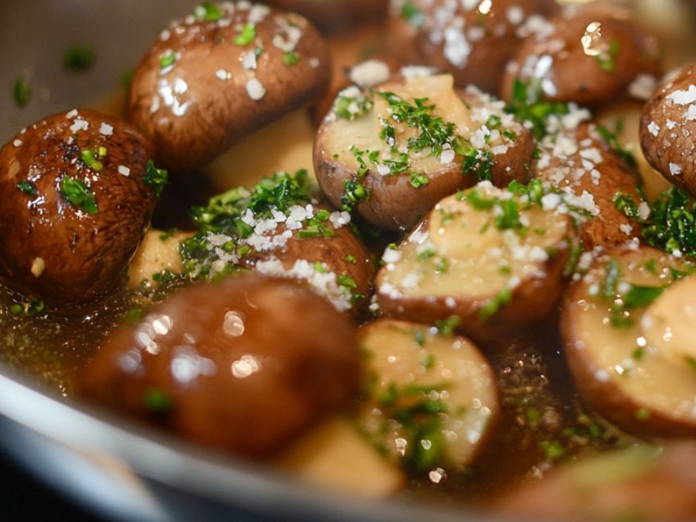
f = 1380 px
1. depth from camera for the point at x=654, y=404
23.3 centimeters.
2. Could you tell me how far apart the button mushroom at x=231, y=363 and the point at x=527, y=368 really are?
6.5 centimeters.
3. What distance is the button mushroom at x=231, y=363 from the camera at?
21.2 centimeters.
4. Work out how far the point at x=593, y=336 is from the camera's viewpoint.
24.1 centimeters.
